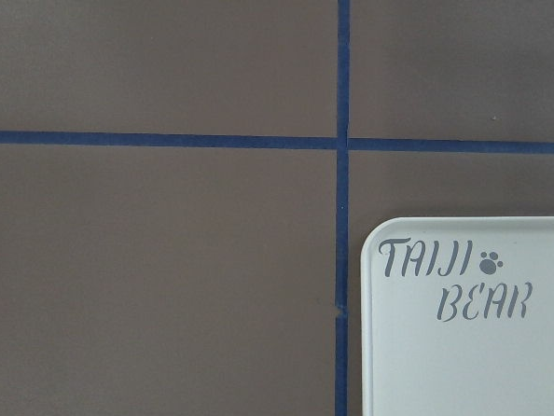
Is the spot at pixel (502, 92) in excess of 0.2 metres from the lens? yes
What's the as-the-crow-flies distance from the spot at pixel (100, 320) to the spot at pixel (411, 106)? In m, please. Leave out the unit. 0.303
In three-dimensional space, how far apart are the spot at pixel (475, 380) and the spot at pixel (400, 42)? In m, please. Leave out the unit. 0.283
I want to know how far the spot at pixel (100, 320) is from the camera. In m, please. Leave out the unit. 0.340
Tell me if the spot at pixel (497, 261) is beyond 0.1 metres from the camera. yes
